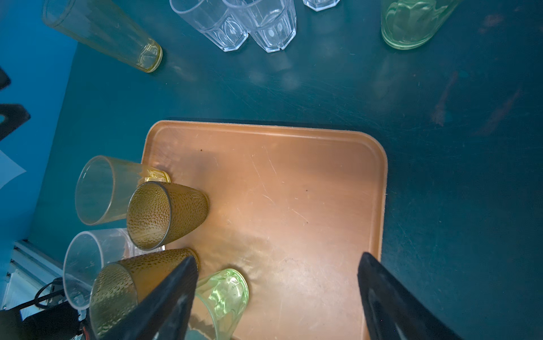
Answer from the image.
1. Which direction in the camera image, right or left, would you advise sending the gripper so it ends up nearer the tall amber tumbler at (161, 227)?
Left
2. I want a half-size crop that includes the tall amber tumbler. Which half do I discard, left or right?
Right
